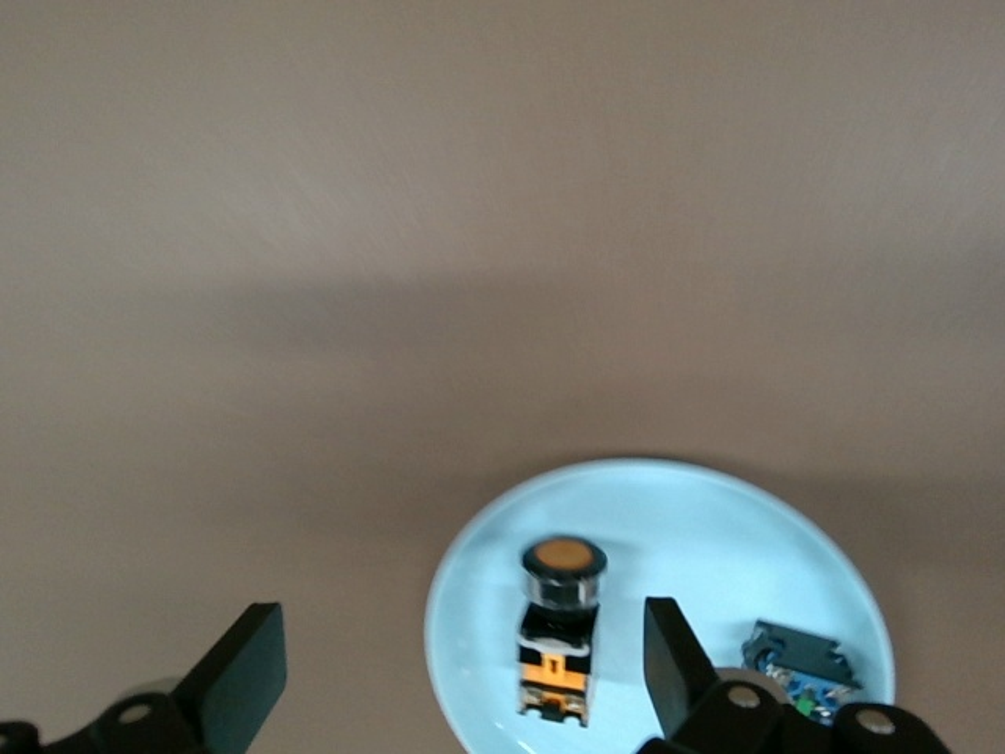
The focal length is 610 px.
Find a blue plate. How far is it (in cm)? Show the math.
Position in the image: (688, 533)
Opposite edges: (425, 643), (848, 562)
Span in the image = sqrt((848 - 425)^2 + (643 - 562)^2) = 431 px
True span: about 17.3 cm
Depth = focal length * true span / span in the image = 610 * 17.3 / 431 = 24.5 cm
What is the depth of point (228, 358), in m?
0.277
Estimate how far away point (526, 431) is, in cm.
25.1
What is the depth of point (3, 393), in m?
0.313
